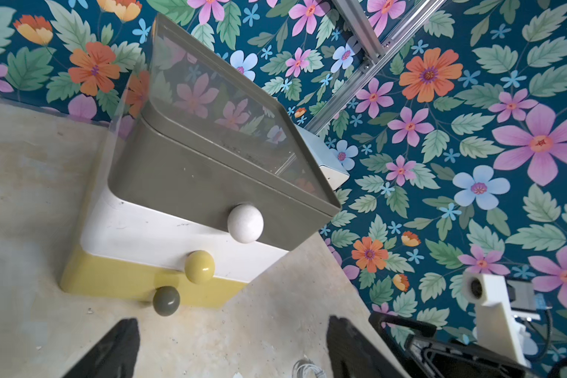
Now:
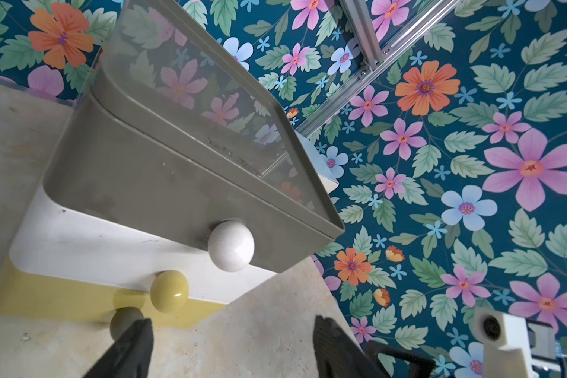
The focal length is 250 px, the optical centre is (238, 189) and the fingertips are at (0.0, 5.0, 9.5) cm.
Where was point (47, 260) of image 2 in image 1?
[108, 244]
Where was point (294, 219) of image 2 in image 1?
[295, 200]
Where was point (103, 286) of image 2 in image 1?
[148, 266]
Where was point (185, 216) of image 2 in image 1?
[208, 203]
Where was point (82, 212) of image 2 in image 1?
[134, 203]
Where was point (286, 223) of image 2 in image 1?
[290, 205]
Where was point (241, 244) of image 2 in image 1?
[252, 220]
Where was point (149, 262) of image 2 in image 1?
[182, 244]
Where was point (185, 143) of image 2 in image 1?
[206, 147]
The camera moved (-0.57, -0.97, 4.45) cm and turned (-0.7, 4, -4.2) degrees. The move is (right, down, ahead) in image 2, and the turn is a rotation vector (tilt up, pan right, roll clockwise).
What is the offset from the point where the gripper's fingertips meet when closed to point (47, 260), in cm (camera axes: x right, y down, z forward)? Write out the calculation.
Match in image 1: (108, 244)
Lens distortion: small
Without the rotation = (108, 244) rotated by (0.7, -4, 4.2) degrees = (82, 232)
Disparity in x = 82 − 47 = 35 px
Pixels from centre = 82 − 238 = -156 px
Depth = (focal length × move right − pixels from centre × move ahead) / disparity = (250 × (-0.57) − (-156) × 4.45) / 35 = (-142.5 − (-694.2)) / 35 = 551.7 / 35 = 15.8 cm
Right of the camera ≈ -12.1 cm
Down from the camera ≈ 4.2 cm
Offset = (right, down, depth) − fingertips = (-12.1, 4.2, 15.8) − (0.0, 5.0, 9.5) = (-12.1, -0.8, 6.3) cm
Between the fingers? no
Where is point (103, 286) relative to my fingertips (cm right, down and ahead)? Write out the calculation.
Match in image 1: (148, 266)
Lens distortion: small
Without the rotation = (148, 266) rotated by (0.7, -4, 4.2) degrees = (123, 257)
Disparity in y = 257 − 286 = -29 px
Pixels from centre = 257 − 189 = 68 px
Depth = (focal length × move down − pixels from centre × move ahead) / disparity = (250 × (-0.97) − 68 × 4.45) / (-29) = (-242.5 − 302.6) / (-29) = -545.1 / (-29) = 18.8 cm
Right of the camera ≈ -10.1 cm
Down from the camera ≈ 6.8 cm
Offset = (right, down, depth) − fingertips = (-10.1, 6.8, 18.8) − (0.0, 5.0, 9.5) = (-10.1, 1.8, 9.3) cm
Between the fingers? no
